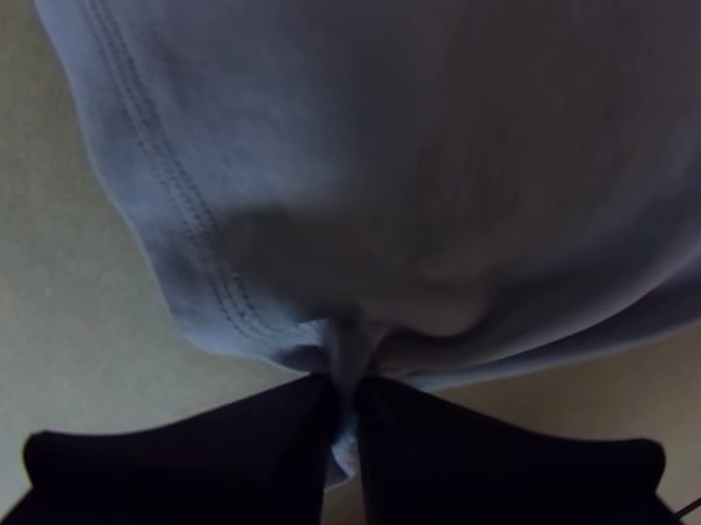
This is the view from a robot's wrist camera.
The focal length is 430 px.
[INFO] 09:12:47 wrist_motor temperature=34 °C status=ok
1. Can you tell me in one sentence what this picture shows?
A dark gripper is pinching a piece of bluish-grey fabric with a stitched hem above a plain, dull beige surface.
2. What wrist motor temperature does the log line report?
34 °C
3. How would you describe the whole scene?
The view is dim, with a soft bluish-grey fabric filling most of the frame and a double row of stitching running along its left edge. Two dark gripper fingers at the bottom pinch the fabric, bunching it into folds. Behind it is a plain beige or olive-toned surface.
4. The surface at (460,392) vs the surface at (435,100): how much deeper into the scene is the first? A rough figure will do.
The surface at (460,392) sits 0.04 m further back.
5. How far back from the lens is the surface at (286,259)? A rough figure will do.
Somewhere near 0.10 m.
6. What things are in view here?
Fabric, gripper fingers, a plain surface
